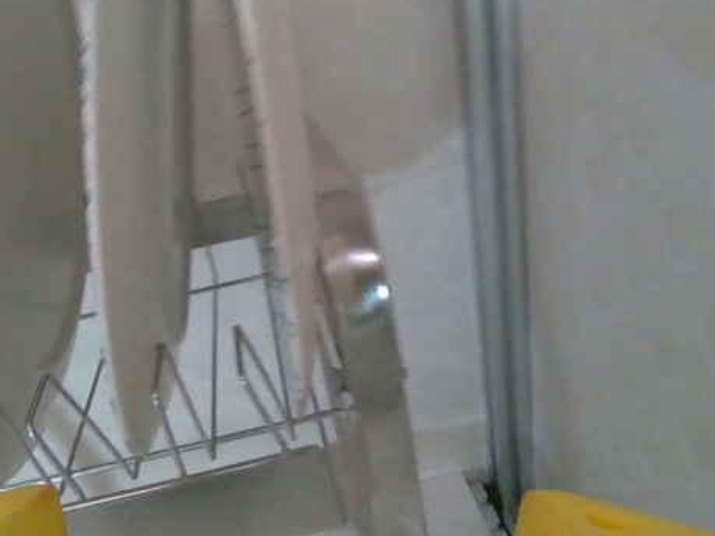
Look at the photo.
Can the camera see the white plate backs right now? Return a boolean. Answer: True
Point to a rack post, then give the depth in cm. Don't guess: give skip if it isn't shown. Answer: (373, 371), 20.7 centimetres
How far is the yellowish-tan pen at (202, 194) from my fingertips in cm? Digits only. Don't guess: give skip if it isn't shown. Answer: skip
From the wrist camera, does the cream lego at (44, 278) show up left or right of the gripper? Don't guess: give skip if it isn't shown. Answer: skip
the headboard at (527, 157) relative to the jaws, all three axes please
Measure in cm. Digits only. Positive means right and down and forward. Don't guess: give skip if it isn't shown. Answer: skip
